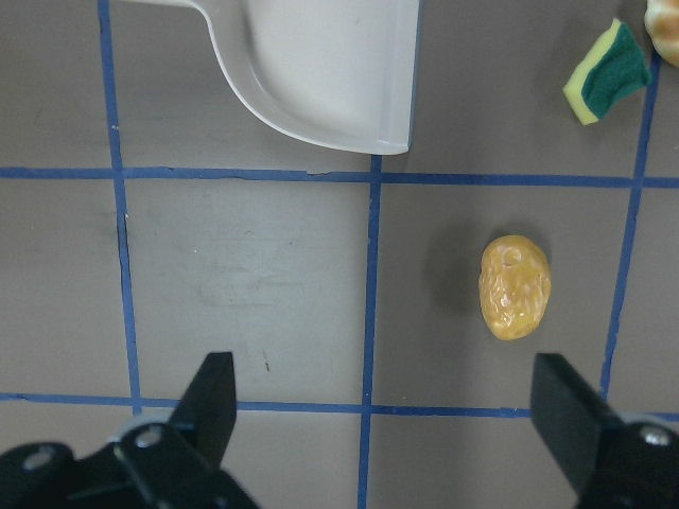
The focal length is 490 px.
Guess how far the spot at (536, 54) is from the lens. Measure in metres. Digits only.
Answer: 0.438
Guess how far the spot at (20, 463) is from the lens. Measure in metres. Digits only.
Answer: 0.092
Guess how far the spot at (659, 67) is from the lens. Measure in metres. Digits only.
Answer: 0.441
Guess how far the spot at (107, 38) is from the lens. Measure in metres. Digits only.
Answer: 0.430
Guess how far the spot at (363, 113) is from the lens. Measure in metres. Digits only.
Answer: 0.439
